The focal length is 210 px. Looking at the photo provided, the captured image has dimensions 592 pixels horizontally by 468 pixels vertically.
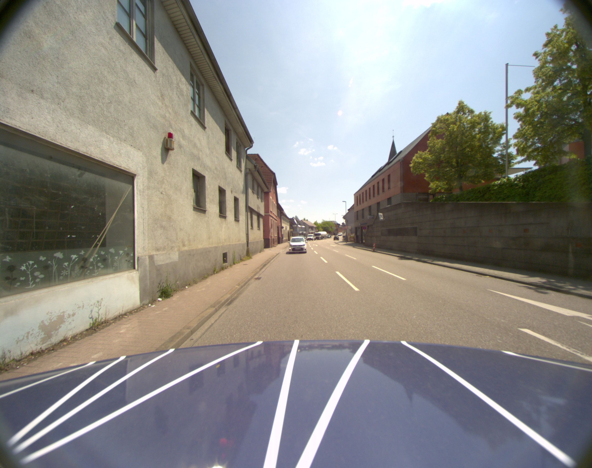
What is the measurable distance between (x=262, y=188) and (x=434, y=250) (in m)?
13.8

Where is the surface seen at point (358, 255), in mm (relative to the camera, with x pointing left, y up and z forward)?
(-5114, -1578, 17341)

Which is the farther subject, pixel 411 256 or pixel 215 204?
pixel 411 256

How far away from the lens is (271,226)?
26512 mm

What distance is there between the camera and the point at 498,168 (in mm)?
13813

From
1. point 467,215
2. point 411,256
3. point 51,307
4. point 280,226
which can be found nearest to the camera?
point 51,307

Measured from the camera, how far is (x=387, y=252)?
19.4 meters

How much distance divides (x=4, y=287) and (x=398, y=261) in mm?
14922

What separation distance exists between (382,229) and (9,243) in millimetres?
23338

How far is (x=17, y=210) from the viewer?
273cm

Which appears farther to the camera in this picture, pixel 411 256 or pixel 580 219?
pixel 411 256

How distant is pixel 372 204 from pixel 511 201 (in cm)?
2041

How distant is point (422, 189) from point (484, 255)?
14363 mm

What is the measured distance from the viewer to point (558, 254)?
707cm

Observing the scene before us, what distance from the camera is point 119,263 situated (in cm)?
383

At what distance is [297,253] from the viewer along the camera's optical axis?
1936 cm

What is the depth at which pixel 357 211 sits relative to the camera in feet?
128

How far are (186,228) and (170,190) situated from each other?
1.16 m

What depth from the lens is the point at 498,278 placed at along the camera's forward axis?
7675mm

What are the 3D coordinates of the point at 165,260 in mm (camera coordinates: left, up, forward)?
(3118, -569, 4925)

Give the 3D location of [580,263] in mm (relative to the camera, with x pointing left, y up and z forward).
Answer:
(-8890, -850, 6512)

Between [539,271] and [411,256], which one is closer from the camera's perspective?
[539,271]

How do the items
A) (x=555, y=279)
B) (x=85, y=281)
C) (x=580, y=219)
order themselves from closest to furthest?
(x=85, y=281)
(x=580, y=219)
(x=555, y=279)
